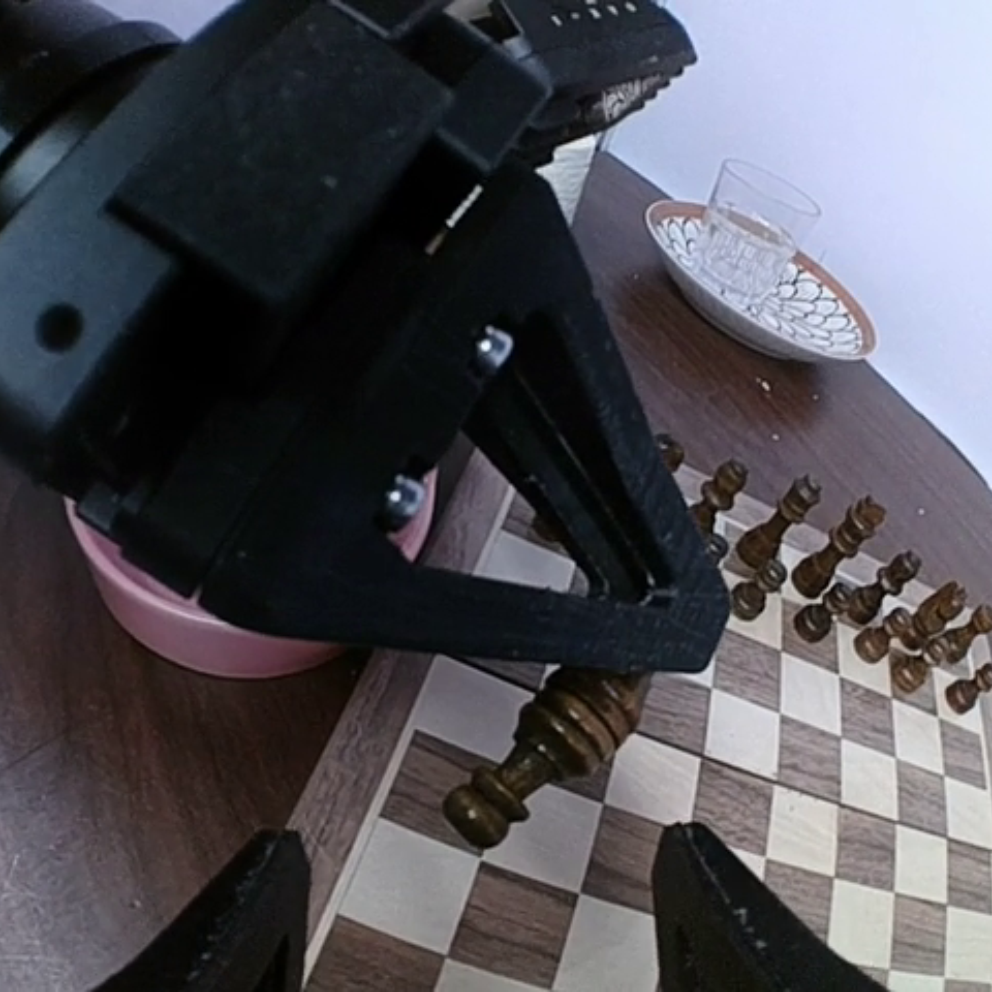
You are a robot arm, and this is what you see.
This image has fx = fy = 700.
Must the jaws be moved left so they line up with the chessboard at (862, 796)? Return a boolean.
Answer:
False
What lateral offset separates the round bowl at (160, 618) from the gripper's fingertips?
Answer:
Approximately 9.2 cm to the left.
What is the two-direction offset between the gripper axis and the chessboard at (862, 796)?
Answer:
Move the gripper 14.4 cm to the right and 10.4 cm down.
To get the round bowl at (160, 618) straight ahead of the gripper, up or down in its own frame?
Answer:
To aim directly at the round bowl at (160, 618), the end effector must shift, in its own frame, down.
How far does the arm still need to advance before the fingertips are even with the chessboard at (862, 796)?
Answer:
Close to 9.1 cm.
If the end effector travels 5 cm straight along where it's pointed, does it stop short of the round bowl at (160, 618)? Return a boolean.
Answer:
True
